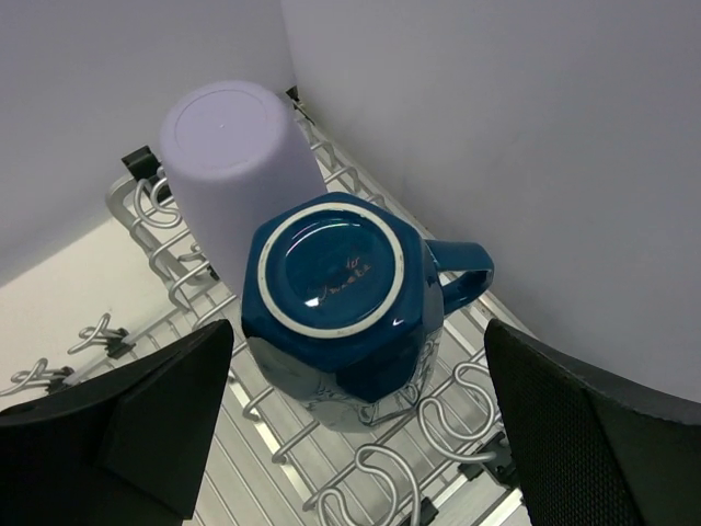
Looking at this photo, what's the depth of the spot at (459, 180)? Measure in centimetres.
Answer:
45.8 cm
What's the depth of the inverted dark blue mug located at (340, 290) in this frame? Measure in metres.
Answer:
0.135 m
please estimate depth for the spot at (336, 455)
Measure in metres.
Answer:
0.437 m
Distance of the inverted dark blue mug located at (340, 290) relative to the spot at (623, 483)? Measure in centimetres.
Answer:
8.6 cm
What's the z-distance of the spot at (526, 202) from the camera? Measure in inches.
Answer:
15.5 in
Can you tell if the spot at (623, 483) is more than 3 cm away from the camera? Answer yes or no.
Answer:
Yes
